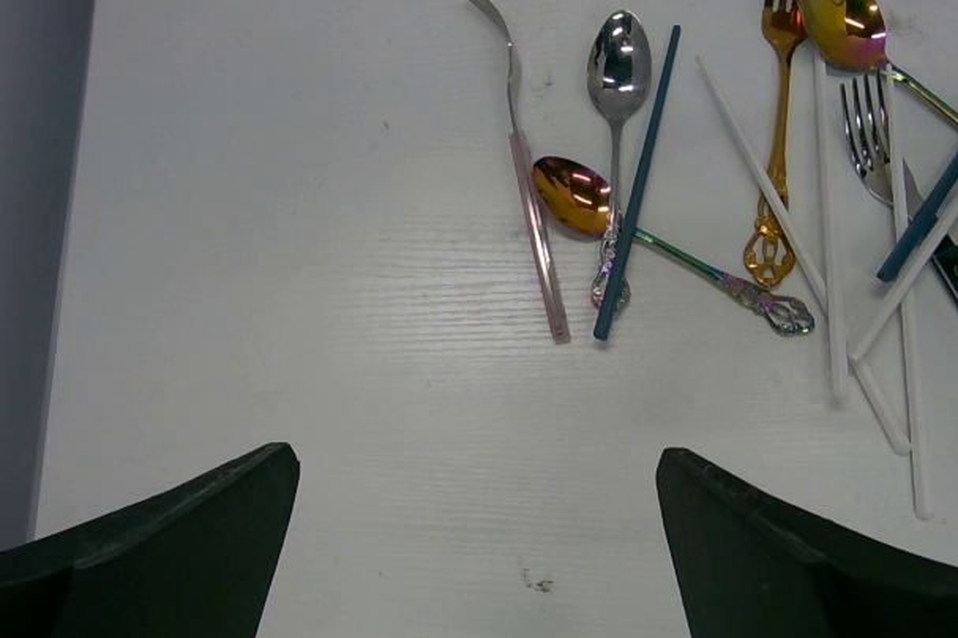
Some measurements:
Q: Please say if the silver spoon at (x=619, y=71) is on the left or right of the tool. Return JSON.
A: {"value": "right"}
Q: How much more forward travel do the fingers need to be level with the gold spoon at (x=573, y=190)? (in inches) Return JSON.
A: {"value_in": 8}
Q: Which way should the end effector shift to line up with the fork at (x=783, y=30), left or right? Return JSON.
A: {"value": "right"}
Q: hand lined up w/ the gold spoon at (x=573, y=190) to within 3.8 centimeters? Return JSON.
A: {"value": false}
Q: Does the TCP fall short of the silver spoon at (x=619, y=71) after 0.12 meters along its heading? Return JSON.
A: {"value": true}
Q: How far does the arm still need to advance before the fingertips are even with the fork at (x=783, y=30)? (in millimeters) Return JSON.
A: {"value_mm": 277}
